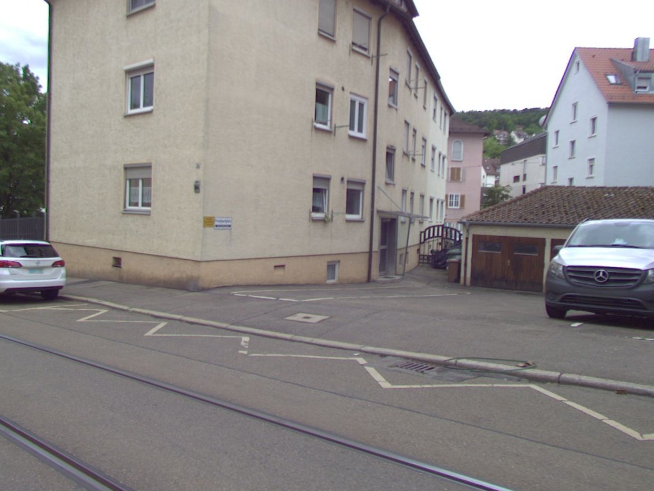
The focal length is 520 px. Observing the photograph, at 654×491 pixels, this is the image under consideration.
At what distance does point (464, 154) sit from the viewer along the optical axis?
187 ft

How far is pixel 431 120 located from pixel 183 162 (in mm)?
19137

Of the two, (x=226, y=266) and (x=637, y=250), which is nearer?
(x=637, y=250)

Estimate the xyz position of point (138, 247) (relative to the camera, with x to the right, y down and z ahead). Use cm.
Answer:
(-533, 7, 1444)

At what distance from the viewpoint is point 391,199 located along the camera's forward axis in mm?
20094

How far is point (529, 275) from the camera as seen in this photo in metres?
20.3

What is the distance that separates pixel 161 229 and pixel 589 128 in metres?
35.0

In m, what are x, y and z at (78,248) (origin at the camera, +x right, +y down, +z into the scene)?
(-8.09, 0.12, 16.50)

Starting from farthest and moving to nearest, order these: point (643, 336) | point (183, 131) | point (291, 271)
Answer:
1. point (291, 271)
2. point (183, 131)
3. point (643, 336)

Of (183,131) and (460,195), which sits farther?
(460,195)

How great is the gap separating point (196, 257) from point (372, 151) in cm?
849

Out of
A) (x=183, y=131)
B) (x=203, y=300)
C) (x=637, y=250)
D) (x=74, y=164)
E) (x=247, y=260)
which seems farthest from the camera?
(x=74, y=164)

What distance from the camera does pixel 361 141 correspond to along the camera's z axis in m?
18.2

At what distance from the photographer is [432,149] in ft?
96.5

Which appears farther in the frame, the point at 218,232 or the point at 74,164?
the point at 74,164

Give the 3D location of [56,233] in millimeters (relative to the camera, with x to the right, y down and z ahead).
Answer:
(-9336, -393, 17421)

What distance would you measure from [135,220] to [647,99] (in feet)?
116

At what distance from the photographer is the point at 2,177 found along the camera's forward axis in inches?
1330

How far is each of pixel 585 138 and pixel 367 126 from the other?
27.3 m

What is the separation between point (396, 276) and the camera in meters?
21.1

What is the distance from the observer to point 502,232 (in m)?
20.5

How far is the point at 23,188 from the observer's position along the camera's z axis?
36.0 meters

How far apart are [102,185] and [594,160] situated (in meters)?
34.6
